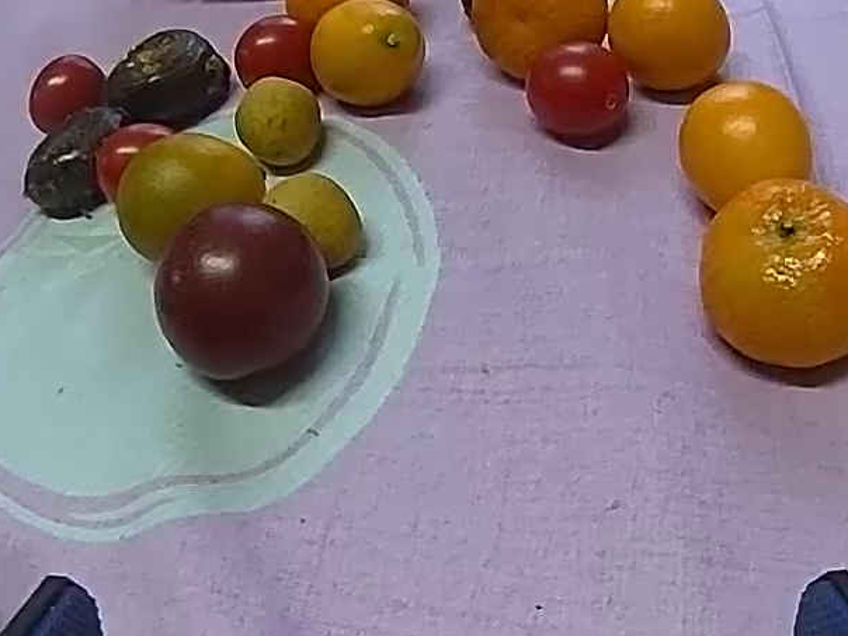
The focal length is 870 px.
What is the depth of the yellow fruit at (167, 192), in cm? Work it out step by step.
Physical span ≈ 3.9 cm
Endpoints: (118, 220), (243, 151)
Apparent span = sqrt((243 - 118)^2 + (220 - 151)^2) = 143 px
Distance from the camera = focal length * physical span / apparent span = 870 * 3.9 / 143 = 23.7 cm
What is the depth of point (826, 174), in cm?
22.1
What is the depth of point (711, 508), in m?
0.16
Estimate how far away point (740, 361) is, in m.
0.18
